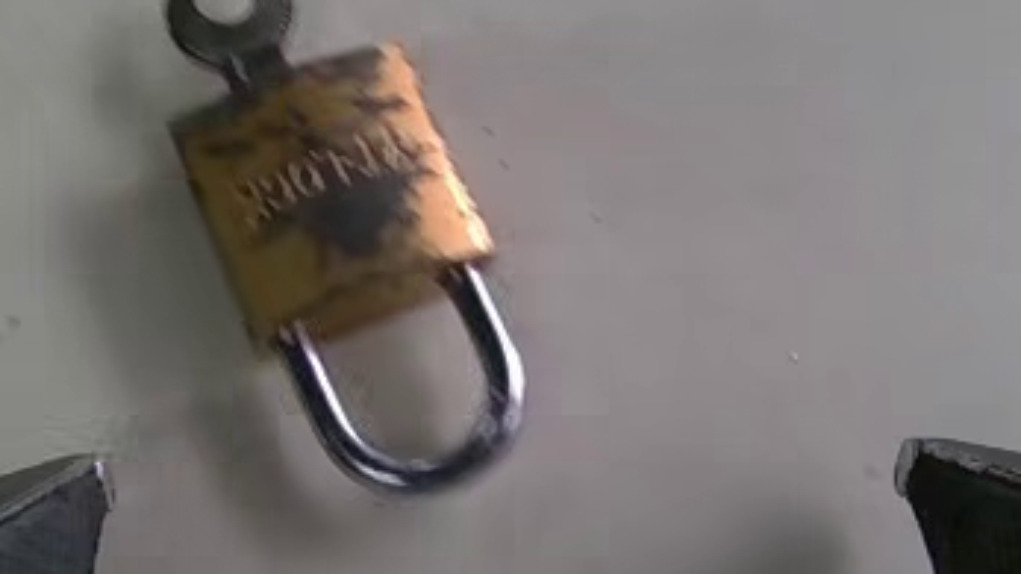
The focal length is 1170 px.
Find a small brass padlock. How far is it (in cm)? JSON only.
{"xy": [336, 195], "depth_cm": 10.2}
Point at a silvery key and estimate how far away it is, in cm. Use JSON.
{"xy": [230, 4], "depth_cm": 11.6}
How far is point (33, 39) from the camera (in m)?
0.118
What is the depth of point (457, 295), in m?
0.107
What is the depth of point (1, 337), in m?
0.111
